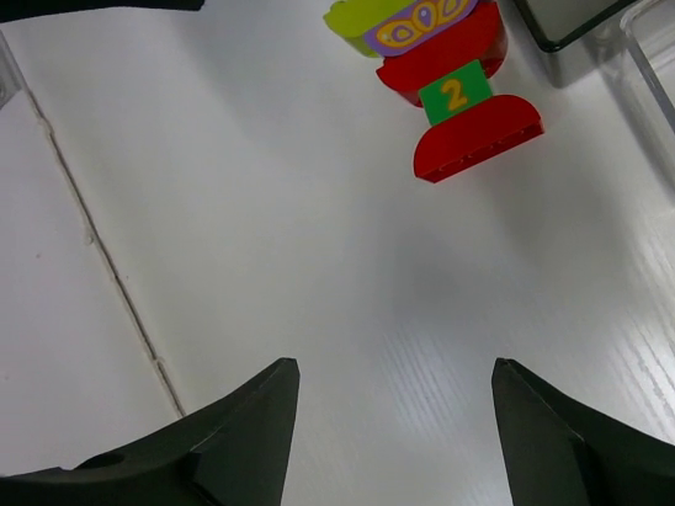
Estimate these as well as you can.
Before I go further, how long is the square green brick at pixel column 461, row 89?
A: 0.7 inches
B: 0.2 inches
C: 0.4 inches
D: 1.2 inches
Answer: D
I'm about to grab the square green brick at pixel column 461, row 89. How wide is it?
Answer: 0.7 inches
